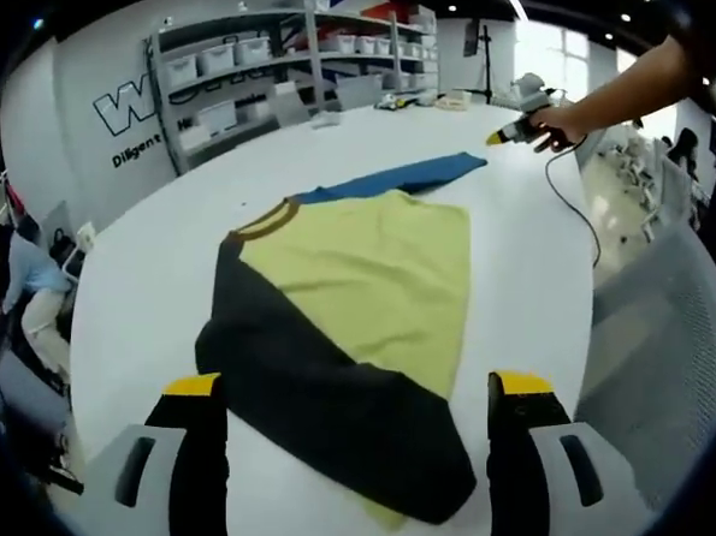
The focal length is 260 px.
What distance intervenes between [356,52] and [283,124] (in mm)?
1624

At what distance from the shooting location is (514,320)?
21.7cm

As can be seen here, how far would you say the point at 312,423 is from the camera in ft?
0.553

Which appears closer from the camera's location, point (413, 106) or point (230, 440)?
point (230, 440)

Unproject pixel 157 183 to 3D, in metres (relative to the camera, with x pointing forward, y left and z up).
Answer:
(1.773, 1.919, 0.789)

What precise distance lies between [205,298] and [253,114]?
7.680 ft

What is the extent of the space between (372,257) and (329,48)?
10.208 feet

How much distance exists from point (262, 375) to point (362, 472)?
0.116 m

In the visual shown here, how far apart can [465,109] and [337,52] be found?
6.189 feet

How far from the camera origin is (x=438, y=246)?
30.7cm

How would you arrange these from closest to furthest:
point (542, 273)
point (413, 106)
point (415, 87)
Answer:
point (542, 273) → point (413, 106) → point (415, 87)

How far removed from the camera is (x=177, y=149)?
144.1cm

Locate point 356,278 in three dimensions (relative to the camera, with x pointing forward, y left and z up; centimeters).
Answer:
(28.1, 0.1, -1.1)

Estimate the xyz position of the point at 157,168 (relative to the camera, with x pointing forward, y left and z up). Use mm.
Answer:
(1717, 1903, 917)

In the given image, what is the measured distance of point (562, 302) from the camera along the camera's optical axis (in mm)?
219

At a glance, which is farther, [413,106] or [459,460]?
[413,106]

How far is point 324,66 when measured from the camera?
2.589 meters

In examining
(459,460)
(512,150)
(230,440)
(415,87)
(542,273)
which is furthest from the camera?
(415,87)

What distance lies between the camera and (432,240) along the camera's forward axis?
0.317 metres

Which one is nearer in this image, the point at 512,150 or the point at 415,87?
the point at 512,150

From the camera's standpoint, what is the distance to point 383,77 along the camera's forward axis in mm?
2981

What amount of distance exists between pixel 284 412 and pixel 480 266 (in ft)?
0.841

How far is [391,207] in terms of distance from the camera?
0.383 meters
